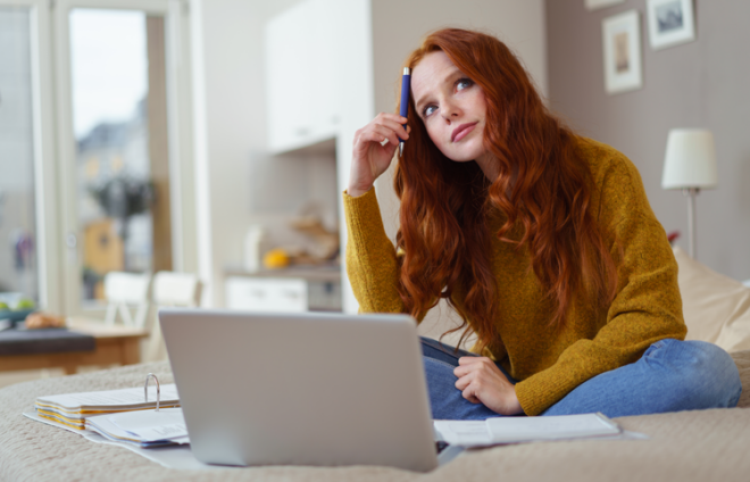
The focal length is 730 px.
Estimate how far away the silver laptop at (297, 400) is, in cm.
73.6
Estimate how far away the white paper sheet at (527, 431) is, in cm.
79.9
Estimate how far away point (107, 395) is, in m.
1.134
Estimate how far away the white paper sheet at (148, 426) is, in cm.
99.2
